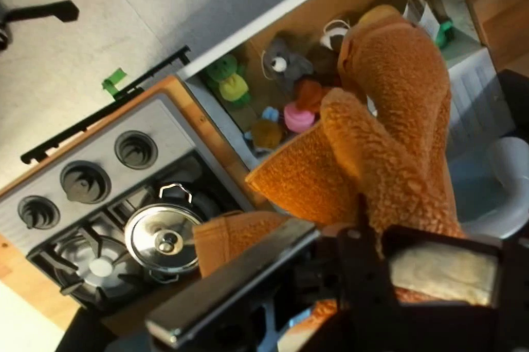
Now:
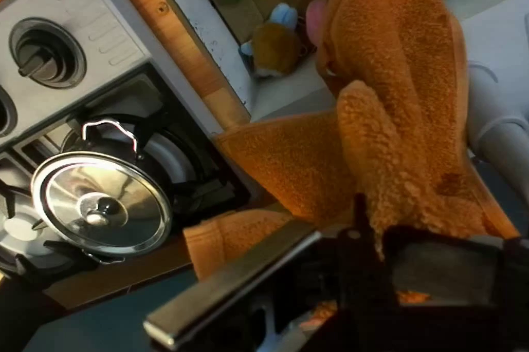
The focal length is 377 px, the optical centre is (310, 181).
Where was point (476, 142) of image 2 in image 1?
hidden
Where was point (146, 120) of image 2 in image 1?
[192, 184]
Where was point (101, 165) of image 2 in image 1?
[169, 211]
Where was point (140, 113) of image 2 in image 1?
[188, 180]
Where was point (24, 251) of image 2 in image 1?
[101, 285]
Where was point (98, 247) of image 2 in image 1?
[161, 269]
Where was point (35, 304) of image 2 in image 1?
[104, 327]
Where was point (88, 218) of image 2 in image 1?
[156, 248]
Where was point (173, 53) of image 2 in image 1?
[207, 143]
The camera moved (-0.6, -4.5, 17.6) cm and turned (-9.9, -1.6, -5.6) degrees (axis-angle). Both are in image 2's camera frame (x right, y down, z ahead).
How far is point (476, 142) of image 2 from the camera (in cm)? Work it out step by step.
In image 1: hidden, so can't triangulate
Depth by eye ≈ 24.1 cm
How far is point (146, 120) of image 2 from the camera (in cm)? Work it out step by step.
In image 1: (192, 184)
Lens distortion: small
Without the rotation = (192, 184) rotated by (9.9, 1.6, 5.6) degrees = (205, 107)
Shift in x = 205 − 146 = 59 px
Pixels from centre = 205 − 310 = -105 px
Depth = (focal length × move right − pixels from centre × move ahead) / shift = (377 × (-0.6) − (-105) × 17.6) / 59 = (-226.2 − (-1848)) / 59 = 1621.8 / 59 = 27.5 cm
